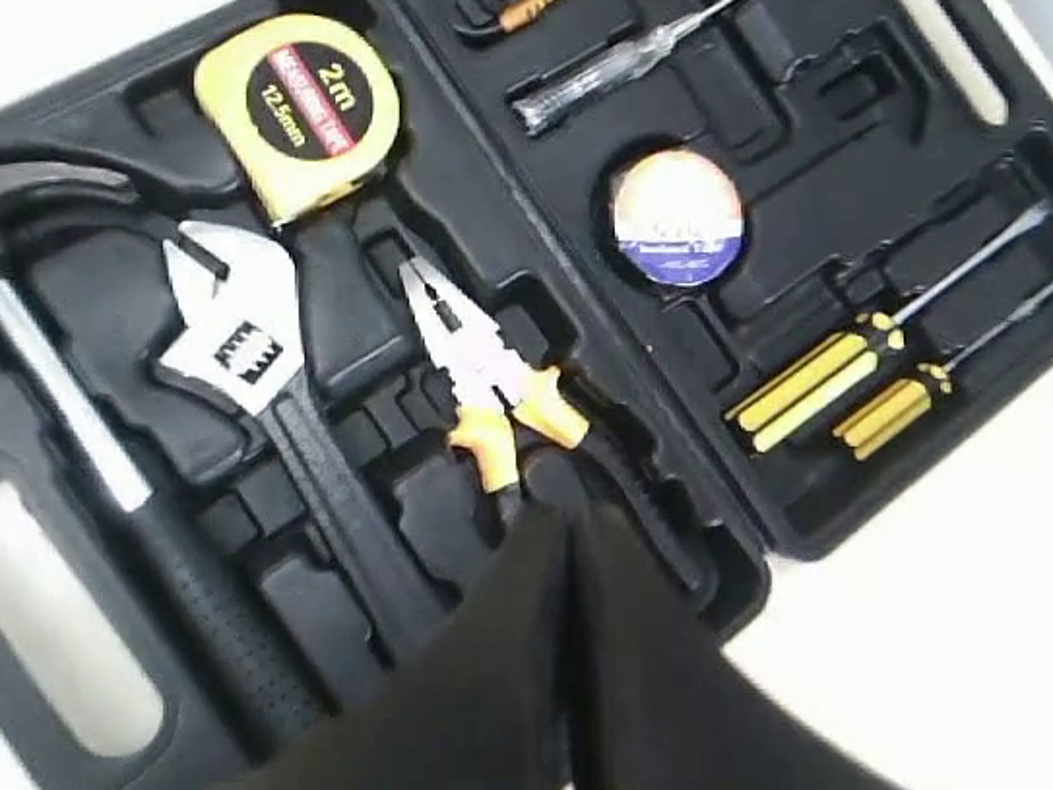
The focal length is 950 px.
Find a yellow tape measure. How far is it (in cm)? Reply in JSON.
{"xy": [303, 99], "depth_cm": 31.8}
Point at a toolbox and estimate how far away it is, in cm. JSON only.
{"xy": [881, 158], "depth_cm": 38.1}
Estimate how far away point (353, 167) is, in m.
0.321
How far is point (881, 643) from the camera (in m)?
0.371
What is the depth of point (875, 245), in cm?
37.4
